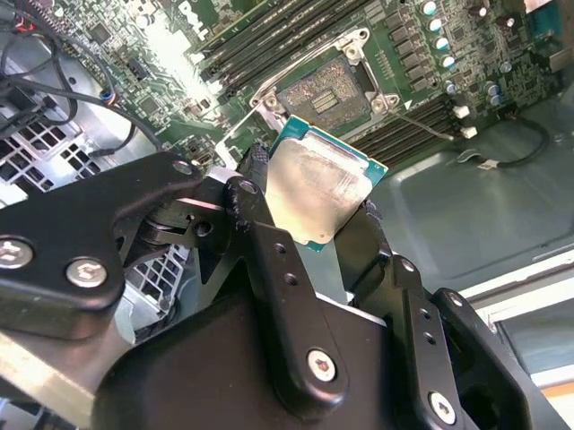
Could you estimate how far pixel <259, 337> is from the camera in inches?
The estimated depth of pixel <259, 337> from the camera is 2.7 inches.
What's the z-distance of pixel <440, 313> from the camera in inches?
The scene depth at pixel <440, 313> is 4.2 inches.
Quick one: depth of pixel <106, 75> in inches?
The distance from the camera to pixel <106, 75> is 10.5 inches.
What's the camera's distance to pixel <308, 295> in inches?
Pixel <308, 295> appears at a camera distance of 3.0 inches.
So how far away from us is pixel <214, 193> in this picture in inches?
Relative to the camera, pixel <214, 193> sits at a depth of 4.4 inches.
What depth does the camera see pixel <127, 93> at in inches?
The distance from the camera to pixel <127, 93> comes out to 11.1 inches.
what is distance of pixel <495, 44> to the camera
(in inches)
Along the camera's viewing axis, pixel <495, 44> is 10.0 inches out.
